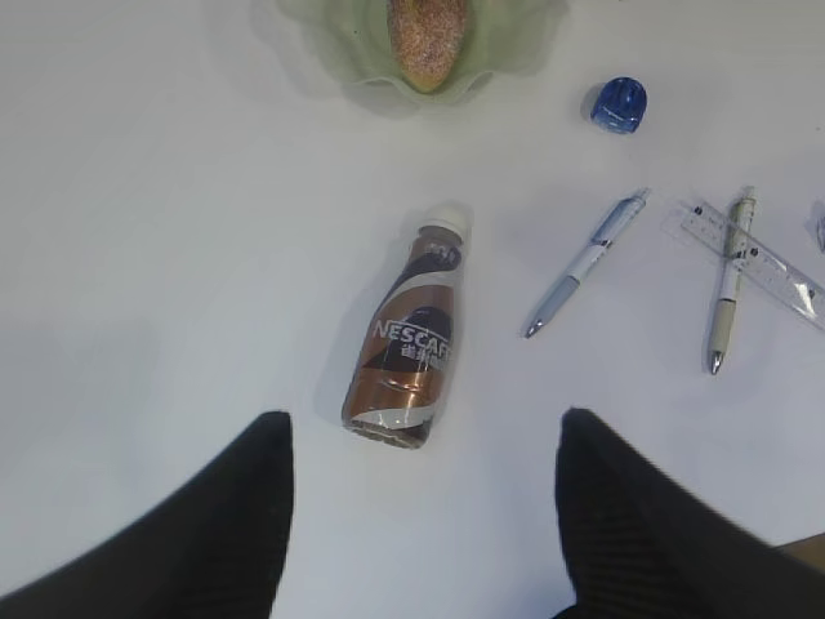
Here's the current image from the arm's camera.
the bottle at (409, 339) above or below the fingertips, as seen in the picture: Above.
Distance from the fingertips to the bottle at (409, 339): 27.5 cm.
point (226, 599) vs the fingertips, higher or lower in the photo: Lower.
